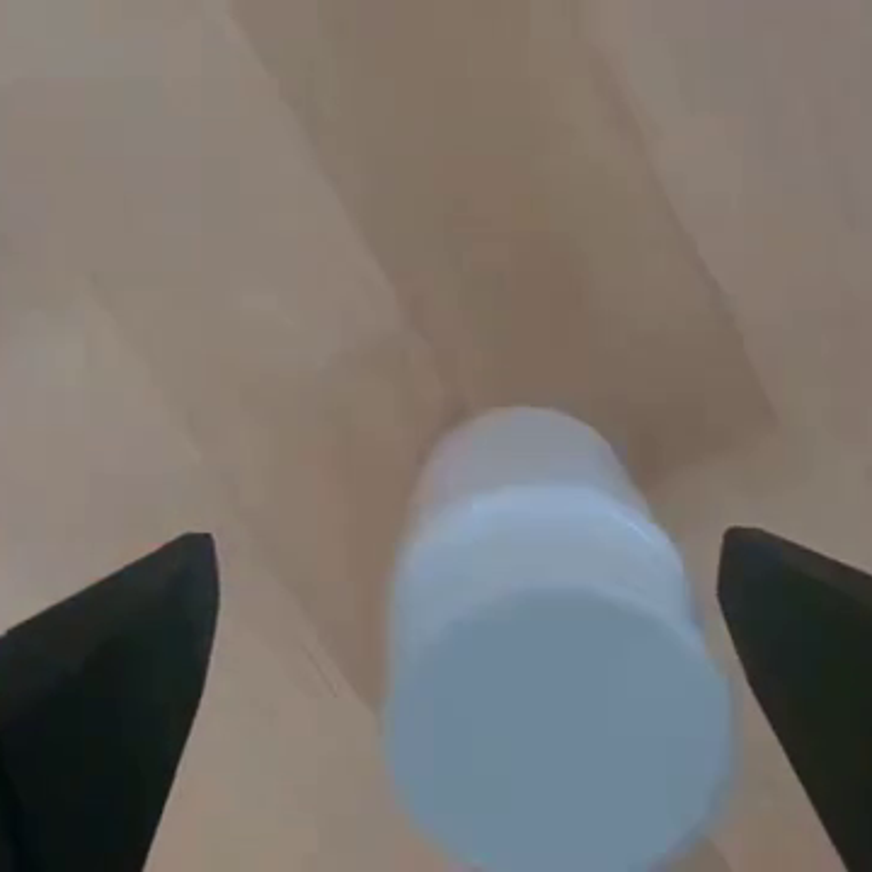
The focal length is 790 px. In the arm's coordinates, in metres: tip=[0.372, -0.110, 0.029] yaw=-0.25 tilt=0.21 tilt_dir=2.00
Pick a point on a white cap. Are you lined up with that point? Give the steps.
White cap: pixel (553, 667)
Going straight down, the gripper lands at: (468, 570)
Gap right in the picture ≈ 0.009 m
Gap up in the picture ≈ 0.003 m
Picture right, in the arm's axes = (cos(yaw), sin(yaw)) = (cos(-0.25), sin(-0.25)) = (0.969, -0.247)
Picture up, in the arm's axes = (-sin(yaw), cos(yaw)) = (0.247, 0.969)
Move = gap right × picture right + gap up × picture up = 0.009 × (0.969, -0.247) + 0.003 × (0.247, 0.969) = (0.009, 0.001) m
New position = tip + move = (0.372, -0.110) + (0.009, 0.001) = (0.381, -0.109) m
Distance to move = √(0.009² + 0.001²) = 0.009 m
Lined up (within 0.02 m)? 0.009 < 0.02, so yes
